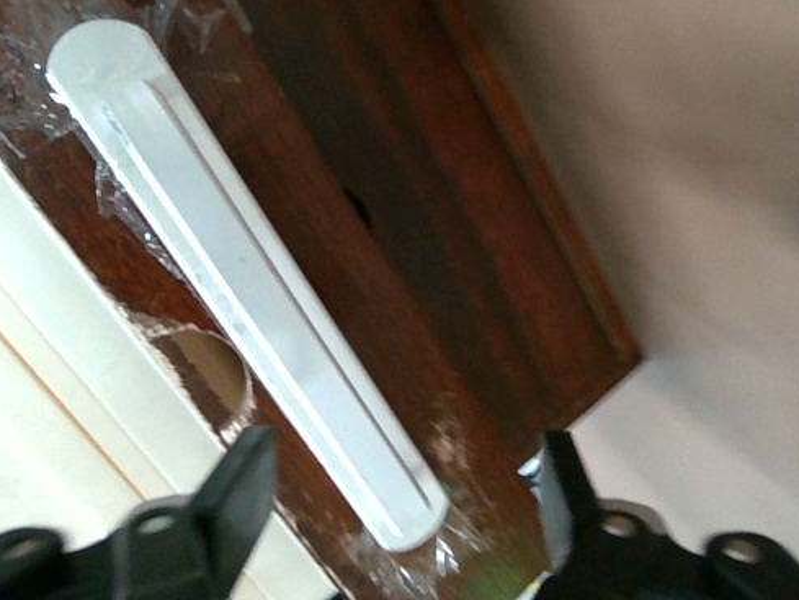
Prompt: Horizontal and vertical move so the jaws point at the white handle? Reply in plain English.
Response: To center the white handle on the tool axis, the gripper moves 2.0 in left and 1.0 in up.

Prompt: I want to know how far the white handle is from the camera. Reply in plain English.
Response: The white handle appears at a camera distance of 7.7 in.

